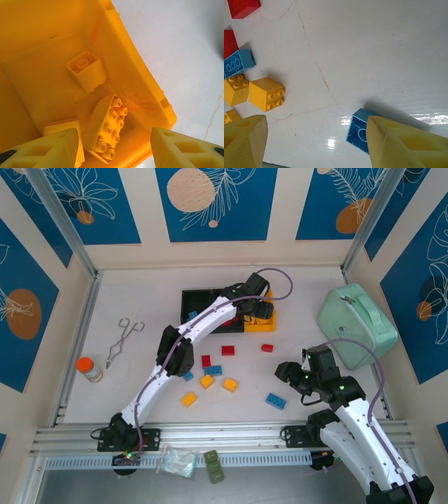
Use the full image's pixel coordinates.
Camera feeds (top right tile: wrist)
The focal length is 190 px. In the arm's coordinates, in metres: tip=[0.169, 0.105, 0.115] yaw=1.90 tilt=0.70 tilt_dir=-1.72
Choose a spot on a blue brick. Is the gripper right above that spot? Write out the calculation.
Blue brick: pixel (359, 134)
Spot straight below the gripper: (383, 79)
Gap right in the image ≈ -0.012 m
Gap up in the image ≈ -0.052 m
Image right, in the arm's axes = (cos(yaw), sin(yaw)) = (cos(1.90), sin(1.90)) = (-0.323, 0.946)
Image up, in the arm's axes = (-sin(yaw), cos(yaw)) = (-0.946, -0.323)
Move = gap right × image right + gap up × image up = -0.012 × (-0.323, 0.946) + (-0.052) × (-0.946, -0.323) = (0.053, 0.005) m
New position = tip + move = (0.169, 0.105) + (0.053, 0.005) = (0.222, 0.110) m
Length of the move = √(0.053² + 0.005²) = 0.053 m
Lined up (within 0.02 m)? 0.053 ≥ 0.02, so no
